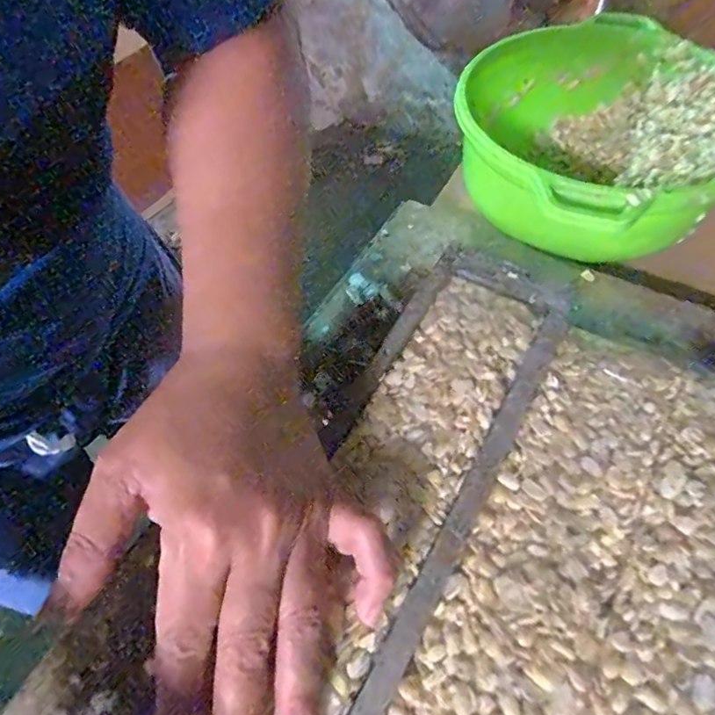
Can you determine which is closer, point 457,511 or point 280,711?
point 280,711

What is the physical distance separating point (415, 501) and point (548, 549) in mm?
62

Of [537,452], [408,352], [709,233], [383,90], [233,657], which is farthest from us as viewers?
[383,90]

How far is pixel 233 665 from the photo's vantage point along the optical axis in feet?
0.650

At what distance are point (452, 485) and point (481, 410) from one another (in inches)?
1.79

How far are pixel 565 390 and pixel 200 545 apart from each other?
205mm

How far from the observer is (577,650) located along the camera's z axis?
232 mm

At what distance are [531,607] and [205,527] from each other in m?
0.143

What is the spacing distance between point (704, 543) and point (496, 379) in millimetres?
116

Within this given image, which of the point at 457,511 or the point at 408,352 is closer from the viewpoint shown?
the point at 457,511

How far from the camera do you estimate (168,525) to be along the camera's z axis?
0.653 feet

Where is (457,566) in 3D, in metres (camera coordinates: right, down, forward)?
(0.045, 0.094, 0.252)

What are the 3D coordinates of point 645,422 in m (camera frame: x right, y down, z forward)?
(0.148, 0.033, 0.289)

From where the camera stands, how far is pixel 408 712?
0.221m

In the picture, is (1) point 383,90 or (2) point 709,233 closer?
(2) point 709,233

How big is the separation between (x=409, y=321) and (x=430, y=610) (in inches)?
6.26

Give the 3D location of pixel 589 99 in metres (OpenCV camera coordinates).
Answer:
(0.210, -0.235, 0.489)

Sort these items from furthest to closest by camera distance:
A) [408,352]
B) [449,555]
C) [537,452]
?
[408,352], [537,452], [449,555]

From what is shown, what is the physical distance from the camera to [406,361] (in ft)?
1.016

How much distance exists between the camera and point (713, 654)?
22.9 cm

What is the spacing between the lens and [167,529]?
19.9cm

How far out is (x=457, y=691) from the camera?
0.222 metres

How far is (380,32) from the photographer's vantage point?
1.736m
